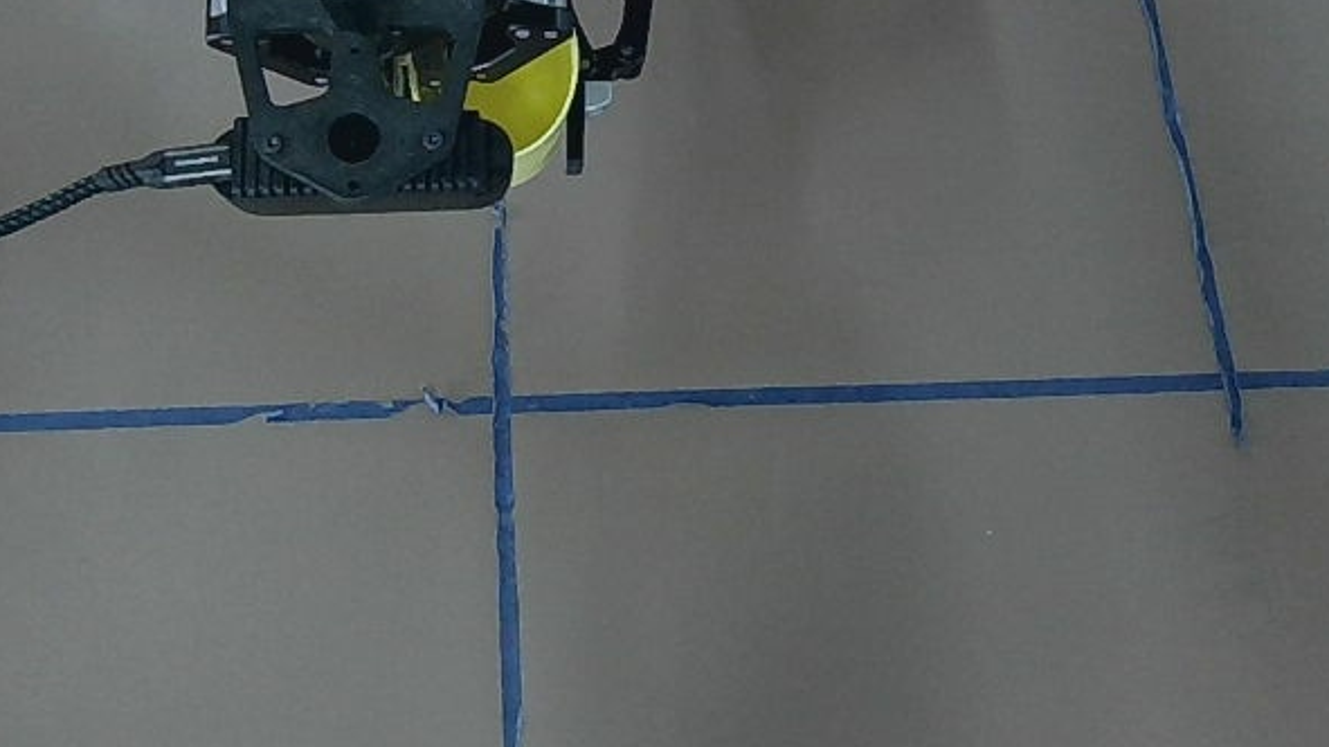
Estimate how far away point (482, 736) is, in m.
0.765
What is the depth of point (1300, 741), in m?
0.780
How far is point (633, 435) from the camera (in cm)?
82.8
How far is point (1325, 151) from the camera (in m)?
0.919
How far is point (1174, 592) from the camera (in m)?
0.810
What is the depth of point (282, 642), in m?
0.781
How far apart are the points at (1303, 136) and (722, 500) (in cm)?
41.6
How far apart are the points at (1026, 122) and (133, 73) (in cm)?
52.6
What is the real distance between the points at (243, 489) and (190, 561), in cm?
4.5
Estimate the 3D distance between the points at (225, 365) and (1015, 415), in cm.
42.9
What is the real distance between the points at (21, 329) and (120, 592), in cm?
15.8
